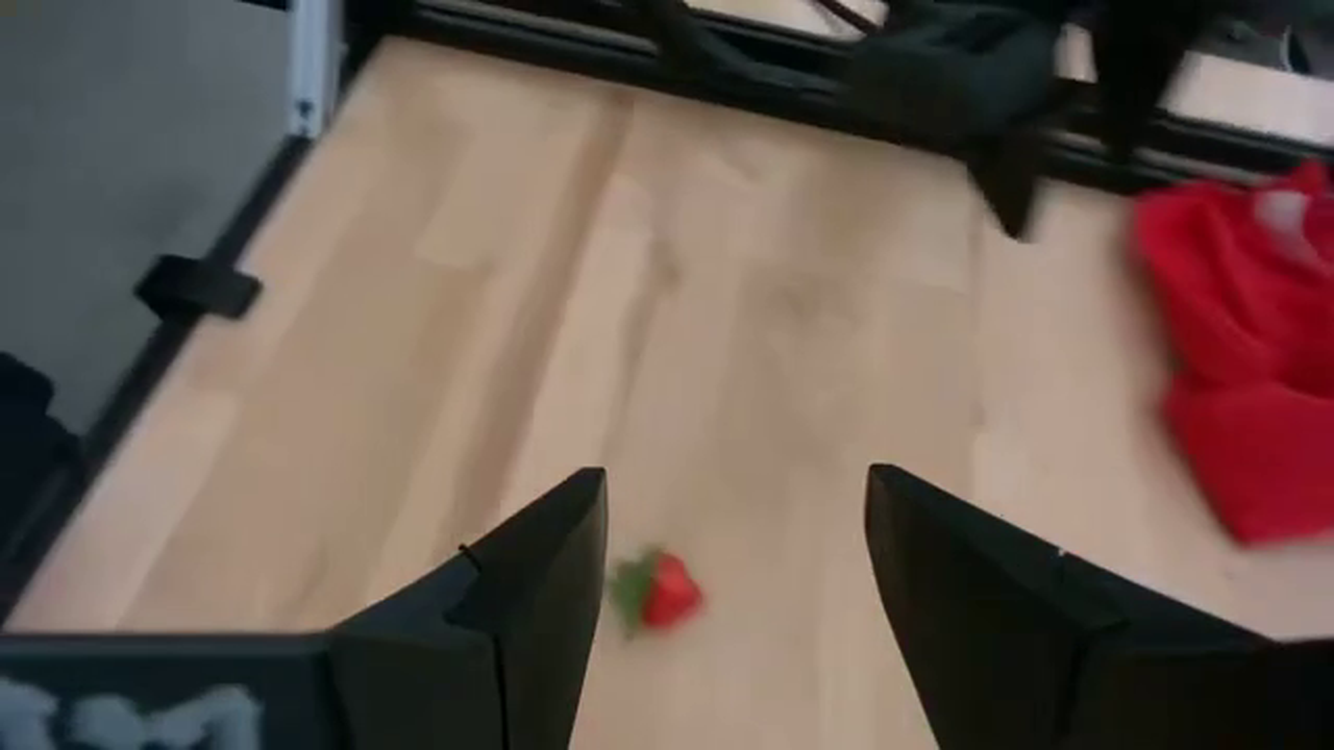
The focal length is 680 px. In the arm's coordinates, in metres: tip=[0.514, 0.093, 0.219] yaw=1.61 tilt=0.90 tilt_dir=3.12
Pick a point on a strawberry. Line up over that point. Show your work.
Strawberry: pixel (657, 590)
Spot straight below the gripper: (655, 675)
Offset right in the picture ≈ -0.001 m
Offset up in the picture ≈ 0.030 m
Picture right, in the arm's axes = (cos(yaw), sin(yaw)) = (cos(1.61), sin(1.61)) = (-0.039, 0.999)
Picture up, in the arm's axes = (-sin(yaw), cos(yaw)) = (-0.999, -0.039)
Move = offset right × picture right + offset up × picture up = -0.001 × (-0.039, 0.999) + 0.030 × (-0.999, -0.039) = (-0.030, -0.002) m
Target = tip + move = (0.514, 0.093) + (-0.030, -0.002) = (0.484, 0.091) m
Distance to move = √((-0.030)² + (-0.002)²) = 0.030 m
Lined up before the move (within 0.02 m)? 0.030 ≥ 0.02, so no
